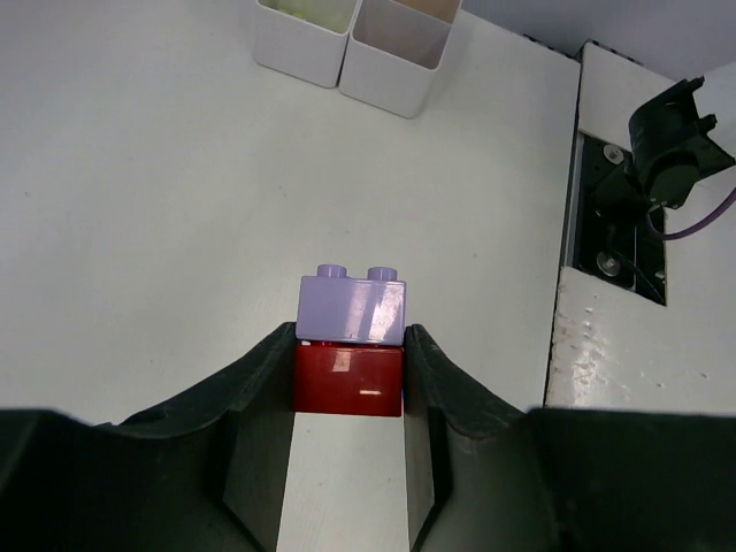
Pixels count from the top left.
**Question:** To end up at the lavender lego seen at [353, 308], should the black arm mount be nudged left or right?
**Answer:** Left

**Question:** Is the black arm mount positioned nearer to the camera than the lavender lego seen at [353, 308], or farther away from it? Answer with closer or farther.
**Answer:** Farther

**Question:** To put the red lego seen at [347, 381] where the black arm mount is, should it go right or left in the photo?
**Answer:** Right

**Question:** In this wrist-camera image, is the red lego seen at [347, 381] closer to the camera than the black arm mount or farther from it?
**Answer:** Closer

**Question:** Is the lavender lego seen at [353, 308] less than 40 mm wide from edge to edge?
**Answer:** Yes

**Question:** As the frame is displayed, does the lavender lego seen at [353, 308] sit down or up from the black arm mount?
**Answer:** Down

**Question:** The red lego seen at [347, 381] is the goal: which vertical direction on screen gets the black arm mount there?
**Answer:** Down

